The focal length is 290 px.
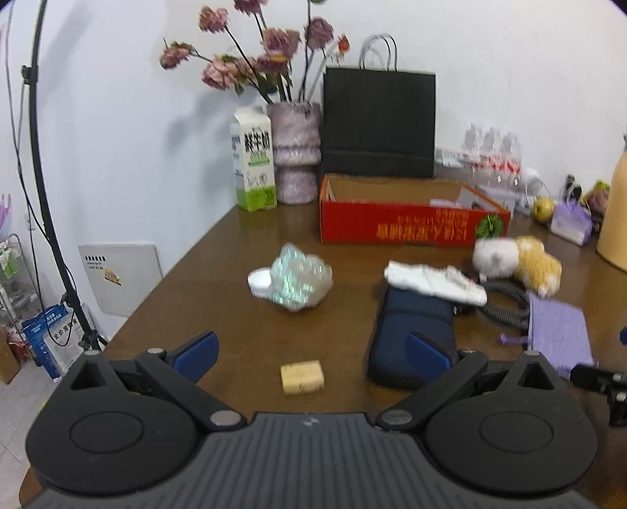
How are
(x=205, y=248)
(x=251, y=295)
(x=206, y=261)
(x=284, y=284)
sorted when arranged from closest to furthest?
(x=284, y=284)
(x=251, y=295)
(x=206, y=261)
(x=205, y=248)

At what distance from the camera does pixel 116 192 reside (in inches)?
31.43

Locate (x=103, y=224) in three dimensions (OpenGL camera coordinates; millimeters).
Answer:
(-751, 130, -855)

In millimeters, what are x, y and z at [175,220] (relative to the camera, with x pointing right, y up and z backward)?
(-423, 126, -832)

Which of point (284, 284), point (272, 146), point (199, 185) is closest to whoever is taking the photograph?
point (284, 284)

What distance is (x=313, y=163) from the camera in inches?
24.78

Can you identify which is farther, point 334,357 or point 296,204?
point 296,204

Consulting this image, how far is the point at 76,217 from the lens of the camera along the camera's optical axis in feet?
2.78

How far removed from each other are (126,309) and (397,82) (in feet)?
3.92

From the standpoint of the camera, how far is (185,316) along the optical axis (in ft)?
0.96

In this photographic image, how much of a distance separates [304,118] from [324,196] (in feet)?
0.80

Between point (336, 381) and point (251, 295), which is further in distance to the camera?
point (251, 295)

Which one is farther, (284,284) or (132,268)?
(132,268)

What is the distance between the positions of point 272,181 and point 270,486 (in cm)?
63.1

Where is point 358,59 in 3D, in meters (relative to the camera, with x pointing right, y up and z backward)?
(0.117, 0.505, -0.602)

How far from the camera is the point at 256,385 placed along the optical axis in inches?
8.41

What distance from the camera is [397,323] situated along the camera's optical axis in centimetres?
23.7

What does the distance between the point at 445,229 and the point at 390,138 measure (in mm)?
273

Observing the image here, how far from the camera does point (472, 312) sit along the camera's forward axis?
0.929ft

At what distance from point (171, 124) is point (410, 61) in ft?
2.20

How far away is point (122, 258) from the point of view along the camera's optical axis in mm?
897

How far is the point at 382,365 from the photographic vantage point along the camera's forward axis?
19.9 cm
